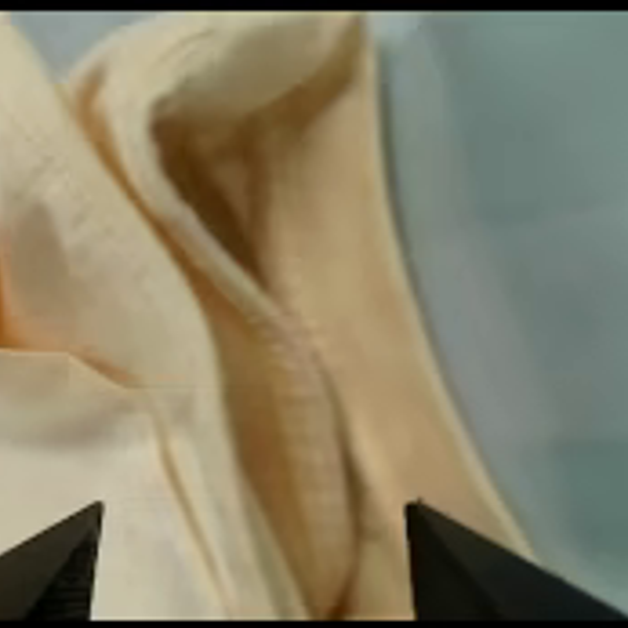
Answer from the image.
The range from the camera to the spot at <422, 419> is 6.9 in.
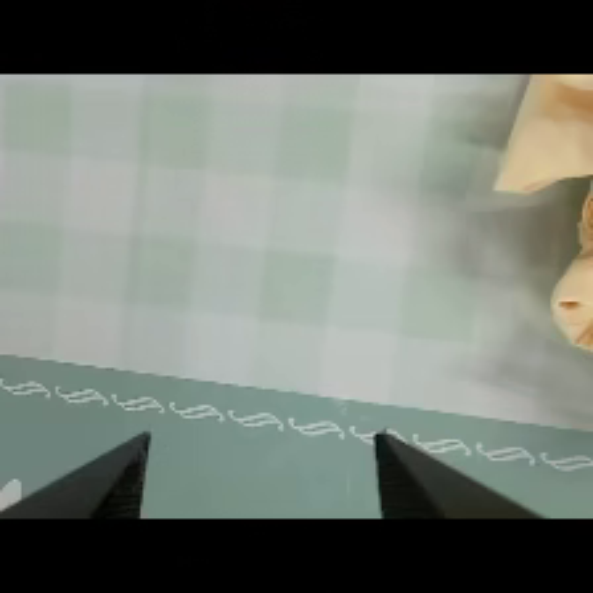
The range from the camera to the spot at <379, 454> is 7.6 in.
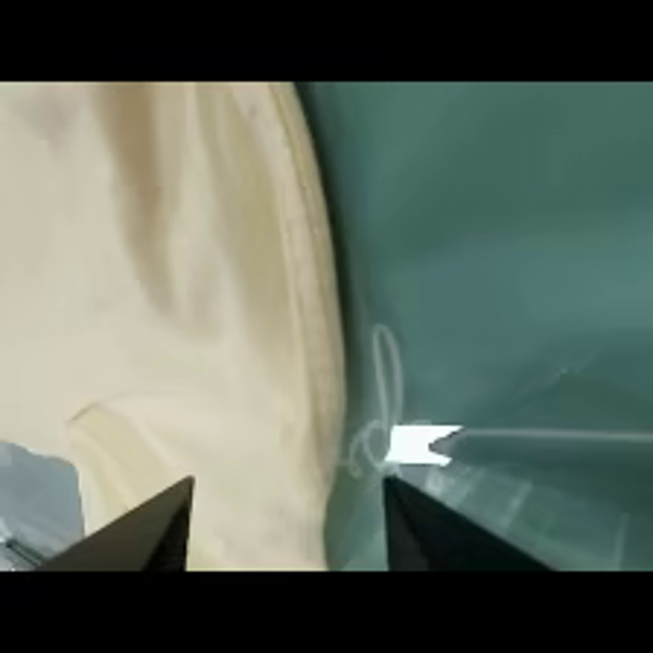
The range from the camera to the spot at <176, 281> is 8.6 in.
